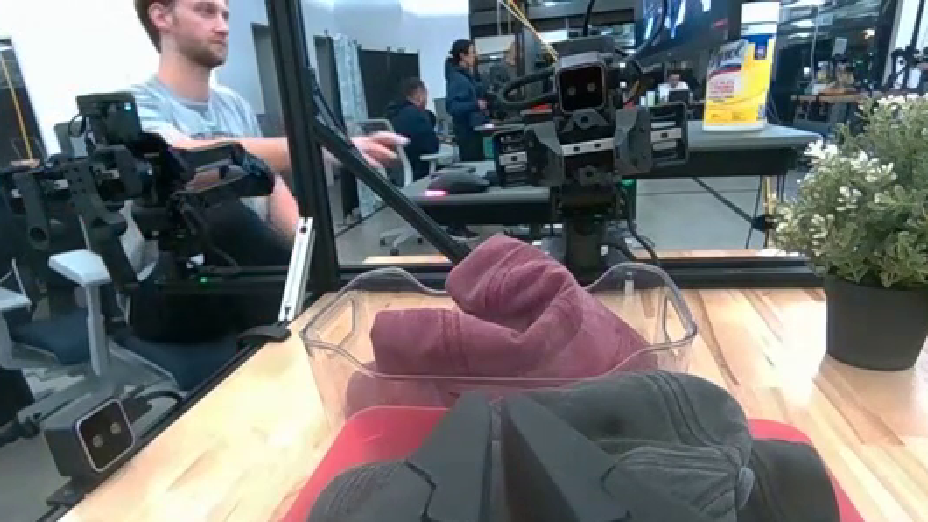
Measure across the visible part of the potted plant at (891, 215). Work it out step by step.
Physical span ~ 22.1 cm
Edge pixels: (891, 97), (891, 368)
Apparent span = 368 - 97 = 271 px
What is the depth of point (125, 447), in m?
0.44
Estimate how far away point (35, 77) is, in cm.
345.0
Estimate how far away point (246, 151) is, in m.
0.96
